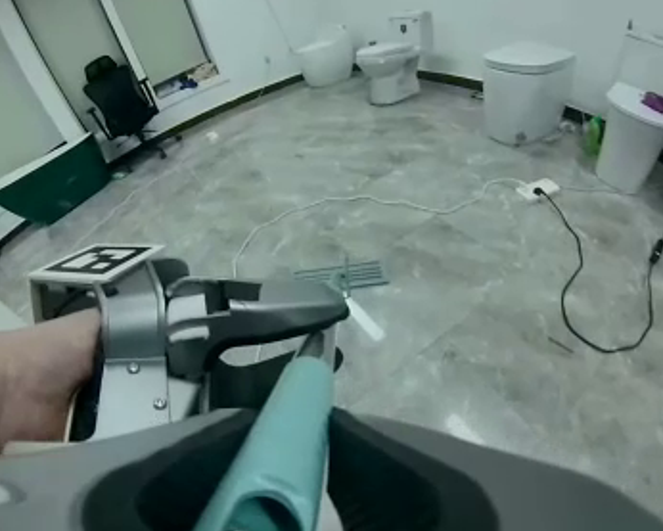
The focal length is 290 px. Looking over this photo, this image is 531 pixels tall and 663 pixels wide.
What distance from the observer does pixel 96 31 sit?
191.5 centimetres

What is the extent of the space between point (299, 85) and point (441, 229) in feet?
9.754

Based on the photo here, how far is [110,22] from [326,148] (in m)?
2.761

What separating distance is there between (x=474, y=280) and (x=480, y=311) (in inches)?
4.91

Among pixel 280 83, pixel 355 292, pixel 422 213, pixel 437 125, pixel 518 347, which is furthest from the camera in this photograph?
pixel 280 83

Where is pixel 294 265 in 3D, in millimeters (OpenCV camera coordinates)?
(-147, 0, 1133)

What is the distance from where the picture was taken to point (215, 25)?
2.547 m

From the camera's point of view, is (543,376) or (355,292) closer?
(543,376)

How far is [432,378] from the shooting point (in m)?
0.757

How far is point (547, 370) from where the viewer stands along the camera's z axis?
705mm

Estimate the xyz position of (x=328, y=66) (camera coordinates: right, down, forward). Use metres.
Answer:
(0.016, -2.138, 2.760)

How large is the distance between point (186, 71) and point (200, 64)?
0.185 m

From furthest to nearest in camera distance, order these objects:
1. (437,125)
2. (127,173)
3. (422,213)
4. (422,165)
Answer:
(127,173)
(437,125)
(422,165)
(422,213)

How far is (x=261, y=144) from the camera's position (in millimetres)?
2055

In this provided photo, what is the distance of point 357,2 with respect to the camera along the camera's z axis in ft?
8.108

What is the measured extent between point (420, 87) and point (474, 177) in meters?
1.600

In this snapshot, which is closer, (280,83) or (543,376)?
(543,376)

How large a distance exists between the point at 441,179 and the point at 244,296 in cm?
142.0

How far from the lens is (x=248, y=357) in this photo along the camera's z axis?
884 millimetres

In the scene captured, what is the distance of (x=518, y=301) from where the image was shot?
86.6 cm

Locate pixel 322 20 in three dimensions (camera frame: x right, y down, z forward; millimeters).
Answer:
(-24, -3011, 2941)

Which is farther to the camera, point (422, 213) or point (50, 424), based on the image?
point (422, 213)

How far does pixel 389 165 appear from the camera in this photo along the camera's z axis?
152.6 cm
